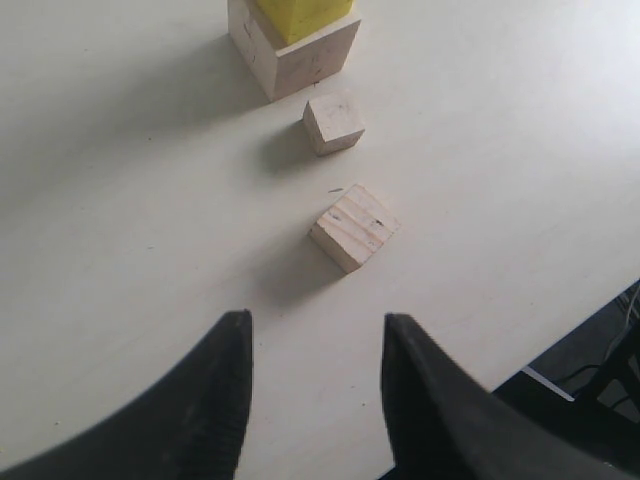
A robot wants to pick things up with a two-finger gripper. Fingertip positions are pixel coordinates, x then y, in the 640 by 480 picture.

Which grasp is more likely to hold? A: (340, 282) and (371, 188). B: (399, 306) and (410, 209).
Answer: A

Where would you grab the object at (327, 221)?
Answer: [[321, 201], [381, 261]]

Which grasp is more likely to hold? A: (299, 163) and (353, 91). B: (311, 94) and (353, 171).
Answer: A

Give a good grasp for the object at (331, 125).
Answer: [[288, 140], [374, 124]]

